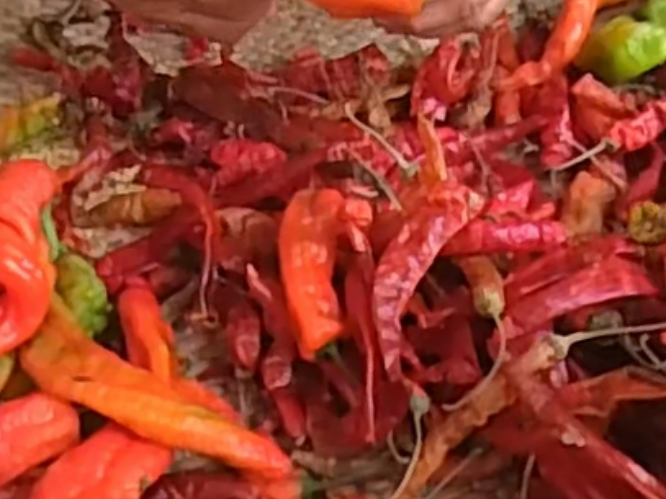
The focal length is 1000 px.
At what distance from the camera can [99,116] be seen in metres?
0.55

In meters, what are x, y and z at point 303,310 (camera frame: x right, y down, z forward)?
(-0.012, 0.024, 0.397)

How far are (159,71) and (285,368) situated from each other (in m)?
0.27

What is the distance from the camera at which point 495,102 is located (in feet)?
1.78

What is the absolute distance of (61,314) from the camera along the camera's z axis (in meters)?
0.42

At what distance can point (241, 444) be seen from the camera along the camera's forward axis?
38.1cm

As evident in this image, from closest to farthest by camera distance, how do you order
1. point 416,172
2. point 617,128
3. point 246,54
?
1. point 416,172
2. point 617,128
3. point 246,54

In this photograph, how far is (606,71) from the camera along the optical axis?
519 millimetres

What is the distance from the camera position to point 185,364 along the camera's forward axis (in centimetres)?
44.0

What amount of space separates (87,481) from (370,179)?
0.599ft

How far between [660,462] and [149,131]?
309 millimetres

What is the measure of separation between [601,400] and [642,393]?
0.01 metres

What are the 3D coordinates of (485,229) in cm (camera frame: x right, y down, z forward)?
(6.2, -0.8, 40.6)

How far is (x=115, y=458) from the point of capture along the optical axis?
0.37 metres

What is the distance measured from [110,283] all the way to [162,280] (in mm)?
24

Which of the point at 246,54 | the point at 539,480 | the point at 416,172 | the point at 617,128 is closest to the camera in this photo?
the point at 539,480

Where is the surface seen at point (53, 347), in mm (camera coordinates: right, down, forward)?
(-112, 39, 405)

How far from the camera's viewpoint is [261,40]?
61.4cm

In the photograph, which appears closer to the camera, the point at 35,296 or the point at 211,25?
the point at 35,296

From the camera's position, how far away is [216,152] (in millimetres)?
524

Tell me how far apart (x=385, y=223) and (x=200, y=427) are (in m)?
0.11
